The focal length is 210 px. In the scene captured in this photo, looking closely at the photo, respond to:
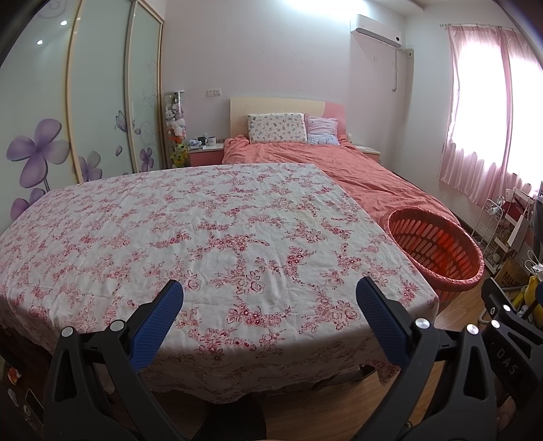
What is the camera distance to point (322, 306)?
21.5cm

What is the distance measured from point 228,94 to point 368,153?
1.907 m

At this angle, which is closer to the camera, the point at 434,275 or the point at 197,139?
the point at 434,275

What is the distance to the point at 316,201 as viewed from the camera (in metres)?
0.438

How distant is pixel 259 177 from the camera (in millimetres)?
548

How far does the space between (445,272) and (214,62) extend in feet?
9.102

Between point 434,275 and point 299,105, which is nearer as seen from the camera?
point 434,275

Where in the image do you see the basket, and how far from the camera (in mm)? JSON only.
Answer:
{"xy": [438, 248], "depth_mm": 434}

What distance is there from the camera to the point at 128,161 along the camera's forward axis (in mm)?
1500

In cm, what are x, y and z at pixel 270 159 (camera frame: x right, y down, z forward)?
(0.4, -50.9, 166.5)

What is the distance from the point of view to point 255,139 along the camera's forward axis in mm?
2181

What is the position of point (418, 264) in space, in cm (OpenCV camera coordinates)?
(24.4, 7.0, 27.9)

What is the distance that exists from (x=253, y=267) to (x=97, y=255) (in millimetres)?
262

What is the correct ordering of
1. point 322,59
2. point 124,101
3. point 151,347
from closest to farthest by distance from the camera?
1. point 151,347
2. point 124,101
3. point 322,59

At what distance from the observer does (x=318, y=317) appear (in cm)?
20.2

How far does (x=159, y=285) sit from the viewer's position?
0.740ft

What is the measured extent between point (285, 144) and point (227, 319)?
2.231 m

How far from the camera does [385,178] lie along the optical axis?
56.35 inches

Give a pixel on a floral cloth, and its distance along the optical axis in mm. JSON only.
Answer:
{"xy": [203, 237], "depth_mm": 315}
